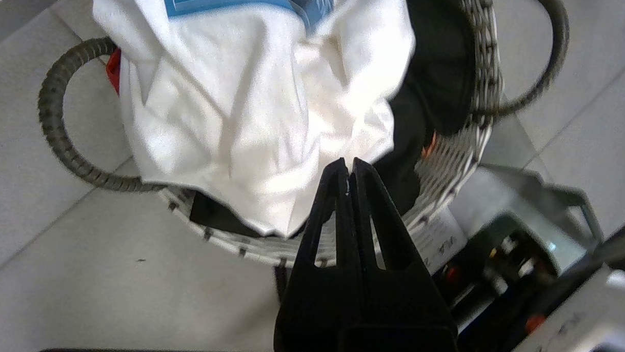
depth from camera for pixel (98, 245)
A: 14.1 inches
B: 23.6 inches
B
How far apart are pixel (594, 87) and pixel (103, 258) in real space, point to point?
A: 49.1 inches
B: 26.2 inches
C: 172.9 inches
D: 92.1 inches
A
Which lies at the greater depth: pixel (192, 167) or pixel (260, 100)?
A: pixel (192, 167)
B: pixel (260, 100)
A
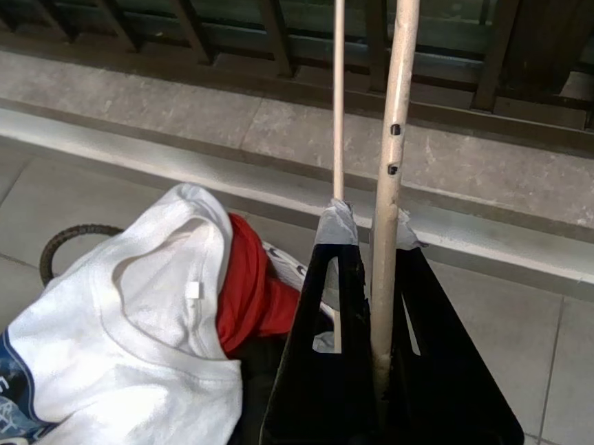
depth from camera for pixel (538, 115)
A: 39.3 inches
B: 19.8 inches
B
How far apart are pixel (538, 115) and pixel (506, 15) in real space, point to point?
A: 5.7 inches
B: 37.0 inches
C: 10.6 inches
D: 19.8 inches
A
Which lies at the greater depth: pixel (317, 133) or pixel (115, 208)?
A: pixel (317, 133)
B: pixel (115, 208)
B
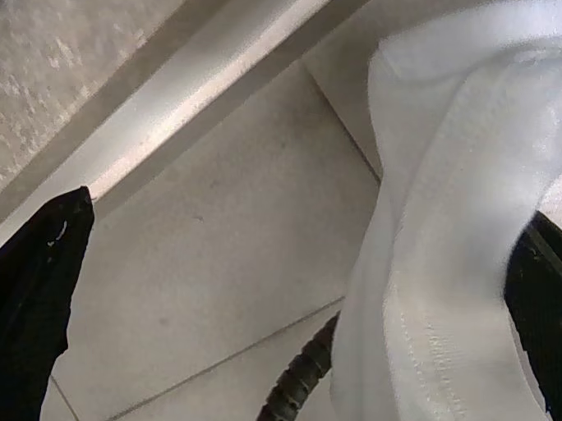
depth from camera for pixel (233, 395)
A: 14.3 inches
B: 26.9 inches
B
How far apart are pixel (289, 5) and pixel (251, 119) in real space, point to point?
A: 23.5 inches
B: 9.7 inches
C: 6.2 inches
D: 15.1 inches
C
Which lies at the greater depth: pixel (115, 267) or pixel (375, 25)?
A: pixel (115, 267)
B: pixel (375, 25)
A
